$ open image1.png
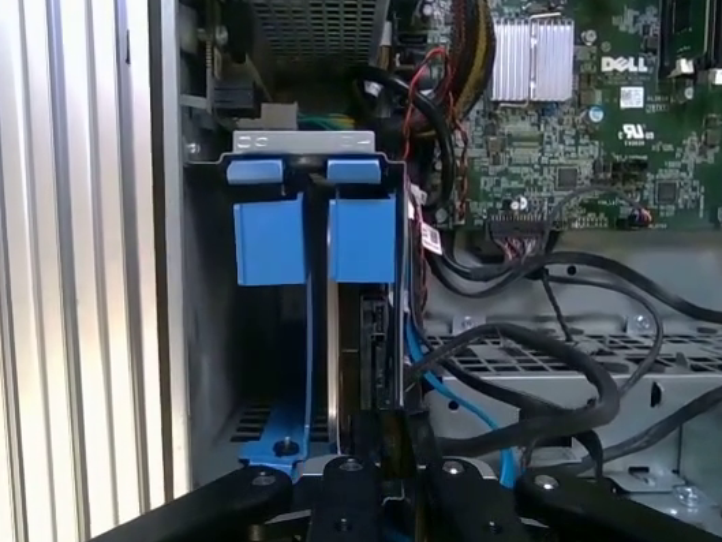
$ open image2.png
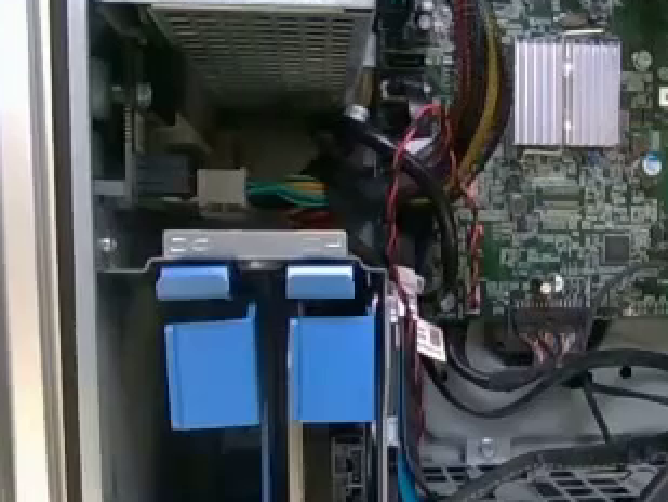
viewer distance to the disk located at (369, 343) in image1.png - 17.9 centimeters
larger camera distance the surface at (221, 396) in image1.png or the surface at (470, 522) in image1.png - the surface at (221, 396) in image1.png
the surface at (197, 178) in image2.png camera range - 24.5 centimeters
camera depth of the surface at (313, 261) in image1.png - 18.3 centimeters
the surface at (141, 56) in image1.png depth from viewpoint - 31.6 centimeters
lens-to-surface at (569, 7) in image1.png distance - 30.0 centimeters
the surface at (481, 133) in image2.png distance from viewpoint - 28.7 centimeters
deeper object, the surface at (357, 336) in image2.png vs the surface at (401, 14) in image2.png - the surface at (401, 14) in image2.png
